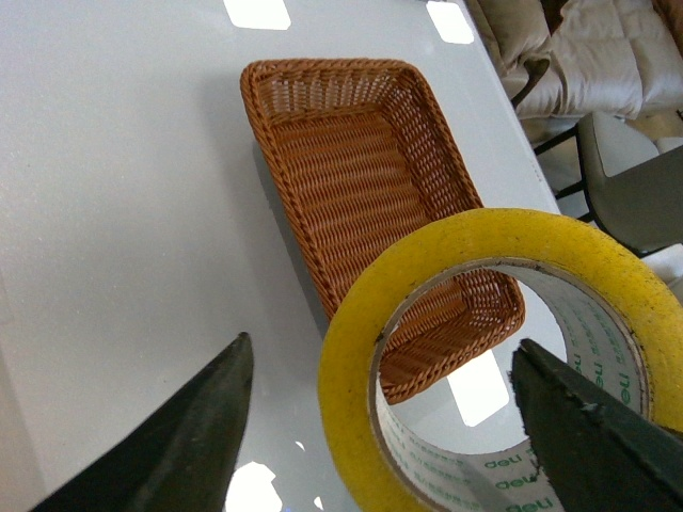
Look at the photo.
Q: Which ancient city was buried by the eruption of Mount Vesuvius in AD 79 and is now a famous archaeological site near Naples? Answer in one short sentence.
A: The city was Pompeii.
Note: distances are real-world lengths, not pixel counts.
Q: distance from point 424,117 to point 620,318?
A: ~43.1 cm
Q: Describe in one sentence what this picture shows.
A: A roll of yellow tape is seen close up near two dark gripper fingers, with an empty brown woven basket on a pale table and some seating in the background.
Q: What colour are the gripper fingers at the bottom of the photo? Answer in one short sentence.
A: The gripper fingers are black.
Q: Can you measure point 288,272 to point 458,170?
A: ~22.6 cm
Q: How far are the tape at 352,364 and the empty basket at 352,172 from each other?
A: ~38.4 cm
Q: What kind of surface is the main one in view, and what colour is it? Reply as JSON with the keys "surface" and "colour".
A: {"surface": "table", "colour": "white or light grey"}
